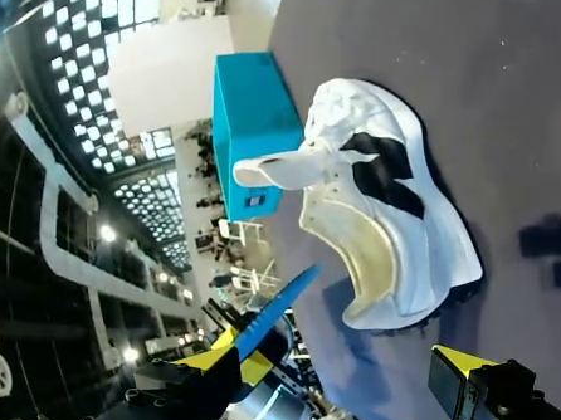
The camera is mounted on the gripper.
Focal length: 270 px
[INFO] the surface at (x=177, y=108) distance from viewpoint (centimeters): 538.3
[INFO] camera depth of the surface at (x=399, y=346) (centimeters): 31.5
[INFO] lens-to-sneaker at pixel (x=388, y=214) distance (centimeters): 18.8
